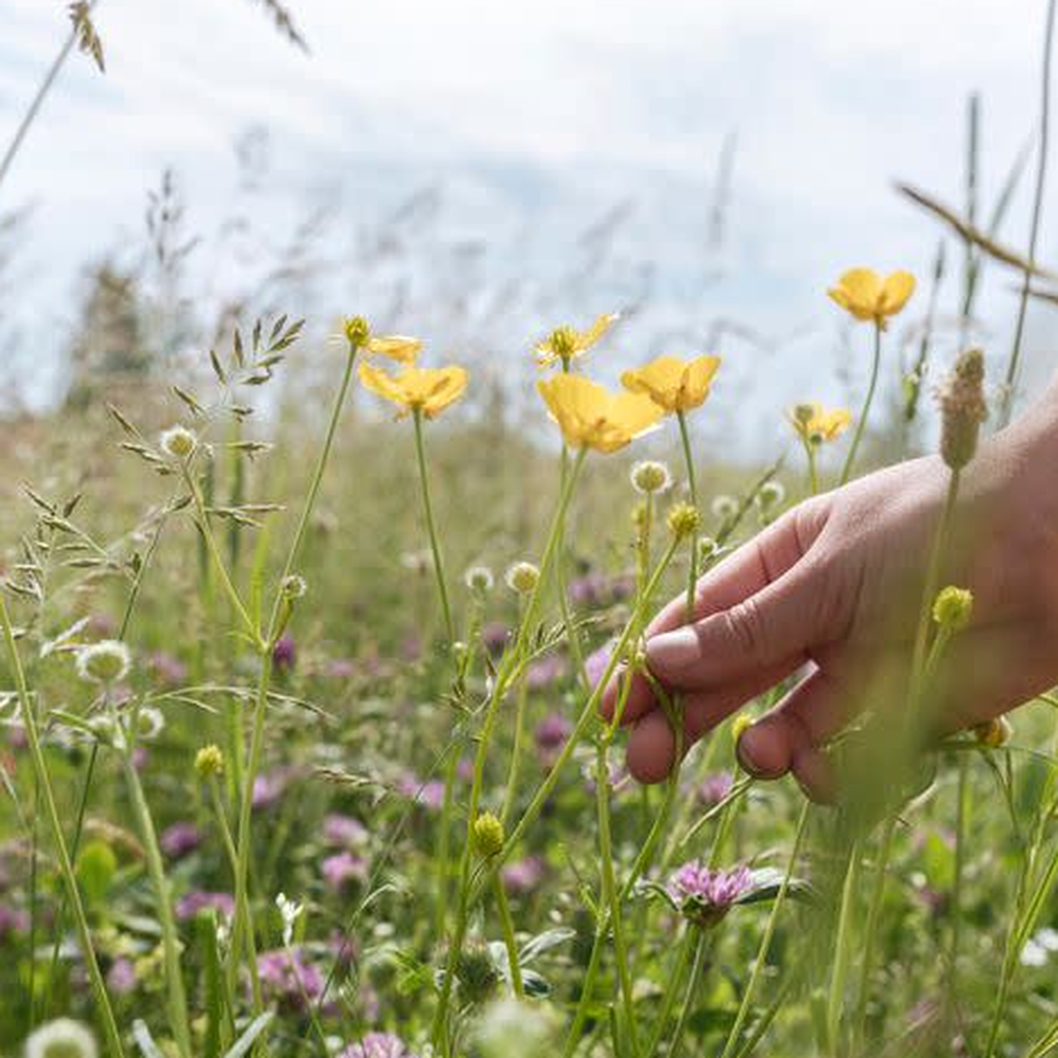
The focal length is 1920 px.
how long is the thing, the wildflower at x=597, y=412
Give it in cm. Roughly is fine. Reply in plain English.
The longest visible dimension of the wildflower at x=597, y=412 is 3 centimetres.
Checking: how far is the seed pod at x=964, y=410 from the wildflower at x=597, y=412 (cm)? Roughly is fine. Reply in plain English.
The 3D distance between the seed pod at x=964, y=410 and the wildflower at x=597, y=412 comes to 12 centimetres.
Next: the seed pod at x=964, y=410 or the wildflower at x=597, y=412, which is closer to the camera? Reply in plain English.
Of the seed pod at x=964, y=410 and the wildflower at x=597, y=412, nearest the camera position is the seed pod.
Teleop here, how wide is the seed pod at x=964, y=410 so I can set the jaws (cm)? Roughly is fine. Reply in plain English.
Edge to edge, the seed pod at x=964, y=410 spans 1 centimetre.
